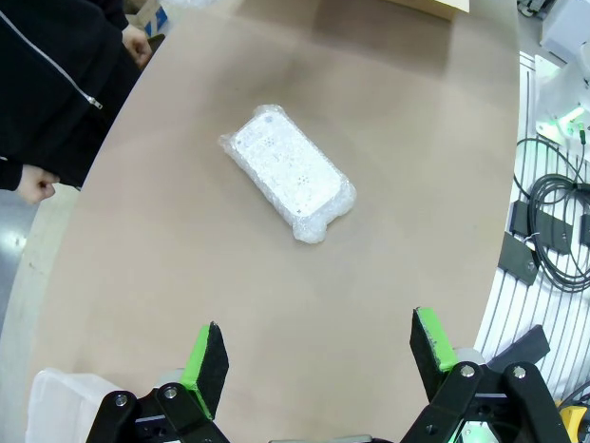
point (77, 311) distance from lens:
0.416 m
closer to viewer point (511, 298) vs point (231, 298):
Point (231, 298)
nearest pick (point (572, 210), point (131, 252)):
Point (131, 252)
